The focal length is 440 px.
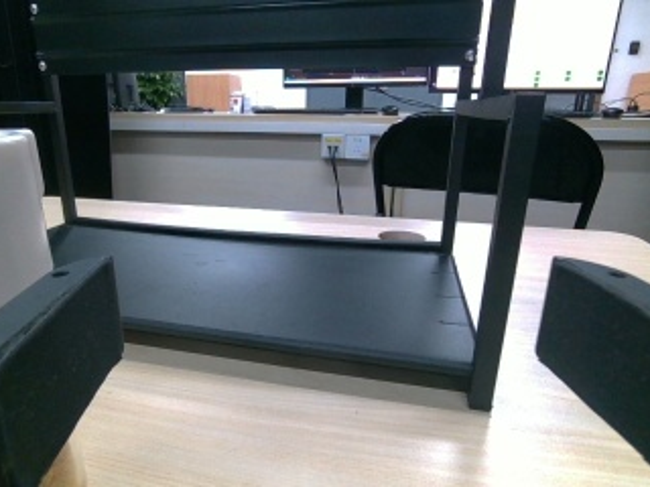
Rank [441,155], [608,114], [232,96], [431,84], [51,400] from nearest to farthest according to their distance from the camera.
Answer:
1. [51,400]
2. [441,155]
3. [608,114]
4. [431,84]
5. [232,96]

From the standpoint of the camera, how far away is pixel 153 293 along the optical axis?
29.2 cm

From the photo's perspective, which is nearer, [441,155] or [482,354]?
[482,354]

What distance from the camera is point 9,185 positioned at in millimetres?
76

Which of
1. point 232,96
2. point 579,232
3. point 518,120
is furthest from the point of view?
point 232,96

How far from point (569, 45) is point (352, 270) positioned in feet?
5.656

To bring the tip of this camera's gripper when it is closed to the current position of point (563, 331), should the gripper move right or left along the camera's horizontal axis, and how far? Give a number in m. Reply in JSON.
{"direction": "right", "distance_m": 0.046}

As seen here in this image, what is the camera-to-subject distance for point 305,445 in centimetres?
17.8

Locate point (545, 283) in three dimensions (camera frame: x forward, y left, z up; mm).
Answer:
(365, -174, -31)

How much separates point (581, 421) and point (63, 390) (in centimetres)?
21.4

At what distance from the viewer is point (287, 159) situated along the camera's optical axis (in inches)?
65.54

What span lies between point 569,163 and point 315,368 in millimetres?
847

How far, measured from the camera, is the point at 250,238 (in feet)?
1.338

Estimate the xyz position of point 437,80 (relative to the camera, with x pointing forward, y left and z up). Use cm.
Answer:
(179.4, -44.3, 65.0)

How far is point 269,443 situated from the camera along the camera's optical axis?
0.583 feet

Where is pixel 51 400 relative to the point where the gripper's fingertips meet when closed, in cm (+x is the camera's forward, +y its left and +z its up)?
(-5.1, 4.0, -1.7)

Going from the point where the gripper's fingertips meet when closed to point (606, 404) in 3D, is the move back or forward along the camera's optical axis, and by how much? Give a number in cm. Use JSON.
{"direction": "back", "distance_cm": 3.3}

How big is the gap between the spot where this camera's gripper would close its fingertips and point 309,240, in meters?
0.284

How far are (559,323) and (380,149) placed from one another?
940 mm

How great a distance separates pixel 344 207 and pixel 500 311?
1505 mm

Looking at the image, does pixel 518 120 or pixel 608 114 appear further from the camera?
pixel 608 114

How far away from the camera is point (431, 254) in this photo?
14.73 inches

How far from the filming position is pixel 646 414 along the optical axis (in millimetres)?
73

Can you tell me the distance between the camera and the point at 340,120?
1594 mm

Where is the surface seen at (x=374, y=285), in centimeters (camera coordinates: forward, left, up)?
(31.4, -3.4, -2.9)

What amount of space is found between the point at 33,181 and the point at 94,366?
0.039 m

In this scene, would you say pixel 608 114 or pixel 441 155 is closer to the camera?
pixel 441 155
